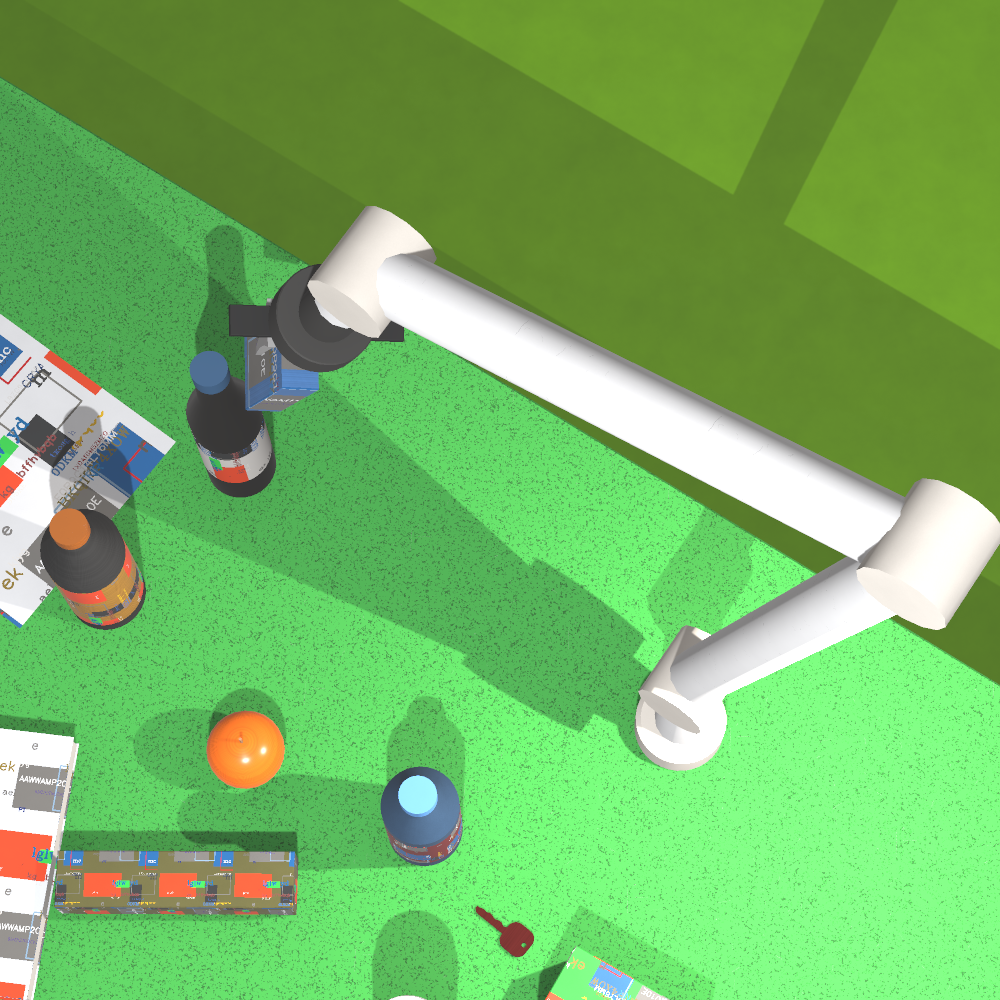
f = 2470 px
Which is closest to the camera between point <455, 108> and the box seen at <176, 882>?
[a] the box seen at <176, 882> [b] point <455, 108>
a
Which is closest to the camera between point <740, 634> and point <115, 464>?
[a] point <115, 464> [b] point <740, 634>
b
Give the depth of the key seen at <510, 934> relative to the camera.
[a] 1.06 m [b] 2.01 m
b
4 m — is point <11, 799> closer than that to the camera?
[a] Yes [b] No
a
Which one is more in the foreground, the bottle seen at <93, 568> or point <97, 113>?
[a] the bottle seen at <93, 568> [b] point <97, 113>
a
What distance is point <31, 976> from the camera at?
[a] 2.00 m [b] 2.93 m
a
